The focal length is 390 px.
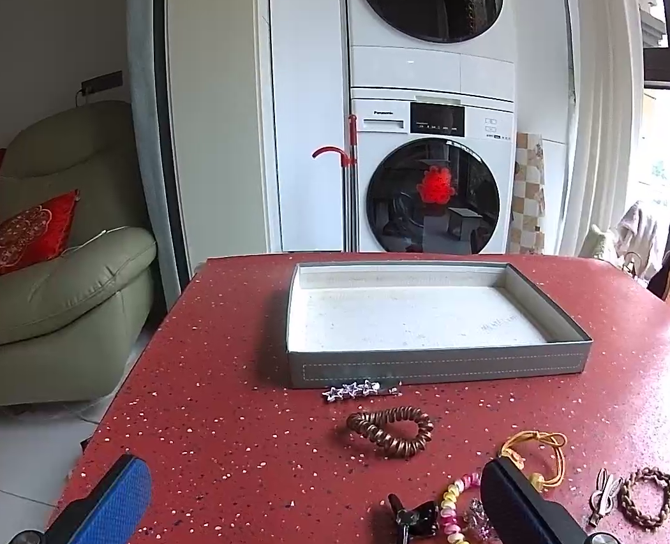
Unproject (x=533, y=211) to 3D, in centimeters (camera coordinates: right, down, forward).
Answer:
(78.8, -27.1, 143.2)

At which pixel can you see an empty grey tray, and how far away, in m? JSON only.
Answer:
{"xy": [438, 365], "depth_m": 0.315}

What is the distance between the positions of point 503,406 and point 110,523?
0.982 ft

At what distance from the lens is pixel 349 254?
642mm

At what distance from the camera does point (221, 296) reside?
0.503m

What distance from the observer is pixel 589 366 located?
33.9 cm

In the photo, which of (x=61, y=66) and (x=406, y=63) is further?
(x=61, y=66)

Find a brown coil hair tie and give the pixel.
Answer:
[390, 430]

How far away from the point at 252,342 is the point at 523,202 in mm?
1376

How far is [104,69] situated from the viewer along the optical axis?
1.607 m

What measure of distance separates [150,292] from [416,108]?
3.510ft

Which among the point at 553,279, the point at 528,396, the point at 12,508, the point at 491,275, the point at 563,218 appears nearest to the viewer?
the point at 528,396

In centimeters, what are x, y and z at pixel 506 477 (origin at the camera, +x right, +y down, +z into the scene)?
(4.5, 5.1, 8.4)

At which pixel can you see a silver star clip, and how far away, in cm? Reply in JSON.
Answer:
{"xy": [351, 391], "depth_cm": 30.4}

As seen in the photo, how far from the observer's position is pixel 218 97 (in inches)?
38.95

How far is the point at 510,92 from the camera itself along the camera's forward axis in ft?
4.026

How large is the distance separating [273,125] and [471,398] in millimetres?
1212

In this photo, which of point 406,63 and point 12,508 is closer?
point 12,508

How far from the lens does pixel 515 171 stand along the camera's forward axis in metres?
1.394

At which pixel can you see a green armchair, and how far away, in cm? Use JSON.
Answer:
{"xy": [55, 292], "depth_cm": 80.8}

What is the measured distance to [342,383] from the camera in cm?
31.8
